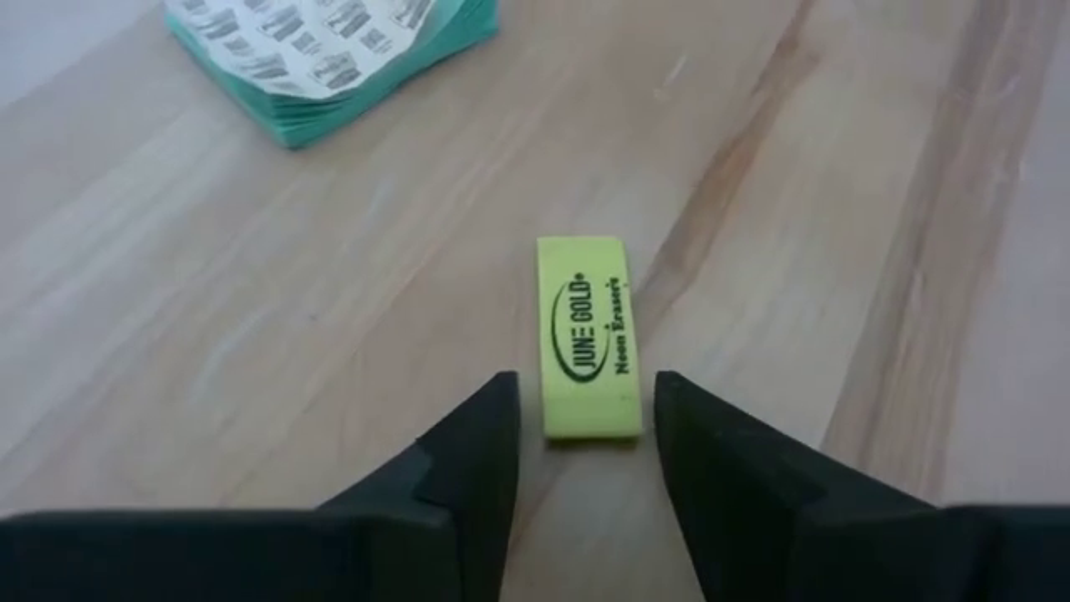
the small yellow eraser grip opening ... 19 millimetres
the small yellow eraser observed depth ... 101 millimetres
